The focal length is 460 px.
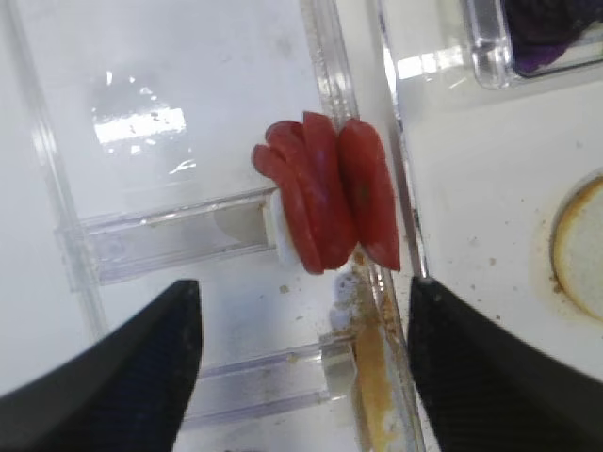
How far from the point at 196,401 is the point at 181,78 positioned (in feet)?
0.638

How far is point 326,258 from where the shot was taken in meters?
0.227

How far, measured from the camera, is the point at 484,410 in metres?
0.076

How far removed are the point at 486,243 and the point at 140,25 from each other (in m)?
0.235

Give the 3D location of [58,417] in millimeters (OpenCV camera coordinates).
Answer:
(-32, 28, 60)

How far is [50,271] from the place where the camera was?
275 millimetres

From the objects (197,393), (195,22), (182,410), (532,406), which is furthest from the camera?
(197,393)

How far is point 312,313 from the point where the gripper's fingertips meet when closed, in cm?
16.5

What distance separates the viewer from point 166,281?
0.277m

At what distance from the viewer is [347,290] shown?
11.04 inches

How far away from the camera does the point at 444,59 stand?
26.2 cm

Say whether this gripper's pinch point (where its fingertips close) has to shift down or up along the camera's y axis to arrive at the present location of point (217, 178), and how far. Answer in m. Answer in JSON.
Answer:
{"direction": "up", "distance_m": 0.043}

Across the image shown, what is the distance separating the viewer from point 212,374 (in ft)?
0.933

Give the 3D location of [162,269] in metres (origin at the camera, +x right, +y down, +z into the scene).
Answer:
(-0.084, 0.039, 0.276)

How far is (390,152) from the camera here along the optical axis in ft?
0.878

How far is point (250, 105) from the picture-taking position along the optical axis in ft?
0.872

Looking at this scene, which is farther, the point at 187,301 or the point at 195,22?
the point at 195,22

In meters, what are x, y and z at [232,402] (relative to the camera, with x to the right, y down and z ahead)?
(-0.043, 0.122, 0.287)

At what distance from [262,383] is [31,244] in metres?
0.160

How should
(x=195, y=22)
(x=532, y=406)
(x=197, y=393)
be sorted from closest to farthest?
(x=532, y=406), (x=195, y=22), (x=197, y=393)

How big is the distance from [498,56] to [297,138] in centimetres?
11.4

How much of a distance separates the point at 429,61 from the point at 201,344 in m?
0.209

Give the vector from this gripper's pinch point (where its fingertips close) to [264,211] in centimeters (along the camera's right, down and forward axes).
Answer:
(-2.0, -2.4, 11.1)

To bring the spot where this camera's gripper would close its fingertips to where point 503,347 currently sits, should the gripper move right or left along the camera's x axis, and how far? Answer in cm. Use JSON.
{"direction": "right", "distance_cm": 3.4}

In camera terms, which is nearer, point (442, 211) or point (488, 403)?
point (488, 403)

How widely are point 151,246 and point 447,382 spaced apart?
216 mm

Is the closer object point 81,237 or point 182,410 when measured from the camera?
point 182,410
